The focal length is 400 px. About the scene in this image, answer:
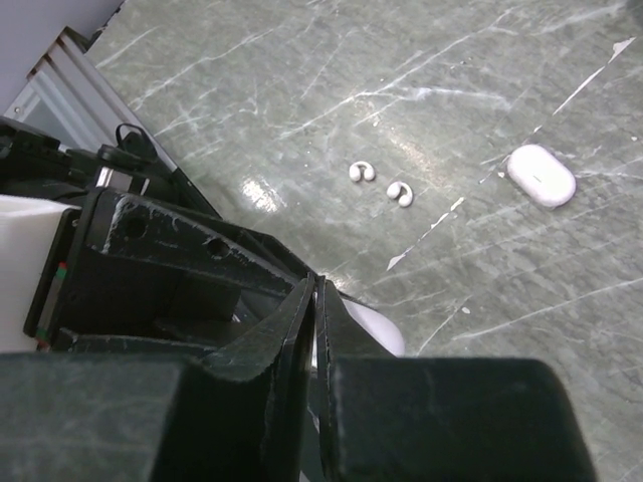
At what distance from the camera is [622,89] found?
1.230ft

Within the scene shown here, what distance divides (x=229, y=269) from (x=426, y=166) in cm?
30.8

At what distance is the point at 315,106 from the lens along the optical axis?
0.46m

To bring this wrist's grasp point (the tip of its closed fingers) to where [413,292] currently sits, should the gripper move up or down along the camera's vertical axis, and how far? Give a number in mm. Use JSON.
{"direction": "down", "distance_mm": 38}

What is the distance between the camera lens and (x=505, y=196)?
397mm

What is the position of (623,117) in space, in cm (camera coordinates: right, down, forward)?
(28.2, -11.5, 37.3)

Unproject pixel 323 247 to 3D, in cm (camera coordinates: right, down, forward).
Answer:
(-0.6, 1.0, 44.4)

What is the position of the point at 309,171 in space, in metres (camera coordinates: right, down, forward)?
(-0.021, -0.077, 0.453)

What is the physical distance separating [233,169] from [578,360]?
42.0 cm

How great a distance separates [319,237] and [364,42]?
0.23 metres

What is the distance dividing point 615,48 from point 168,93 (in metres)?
0.50

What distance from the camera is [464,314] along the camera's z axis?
402mm

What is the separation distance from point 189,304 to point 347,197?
27.7 cm

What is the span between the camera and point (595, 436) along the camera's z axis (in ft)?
1.20

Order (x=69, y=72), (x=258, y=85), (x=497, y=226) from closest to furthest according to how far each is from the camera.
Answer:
(x=497, y=226), (x=258, y=85), (x=69, y=72)

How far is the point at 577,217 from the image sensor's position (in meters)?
0.38

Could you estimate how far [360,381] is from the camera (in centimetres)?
3.3

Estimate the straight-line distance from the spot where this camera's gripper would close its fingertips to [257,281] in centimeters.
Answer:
3.0

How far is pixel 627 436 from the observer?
1.180 feet

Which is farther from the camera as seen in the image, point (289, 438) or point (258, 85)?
point (258, 85)

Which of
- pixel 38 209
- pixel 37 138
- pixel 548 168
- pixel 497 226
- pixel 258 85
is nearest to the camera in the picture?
pixel 38 209

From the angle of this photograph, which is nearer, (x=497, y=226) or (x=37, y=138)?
(x=37, y=138)

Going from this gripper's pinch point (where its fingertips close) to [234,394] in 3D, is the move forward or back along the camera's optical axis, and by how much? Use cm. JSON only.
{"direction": "back", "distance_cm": 10.6}

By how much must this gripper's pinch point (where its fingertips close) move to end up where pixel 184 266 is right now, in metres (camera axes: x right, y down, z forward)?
(-0.051, -0.008, 0.004)

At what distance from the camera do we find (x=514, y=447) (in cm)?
2.9

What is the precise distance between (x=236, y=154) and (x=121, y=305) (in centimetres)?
34.8

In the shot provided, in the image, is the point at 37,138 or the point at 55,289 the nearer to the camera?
the point at 55,289
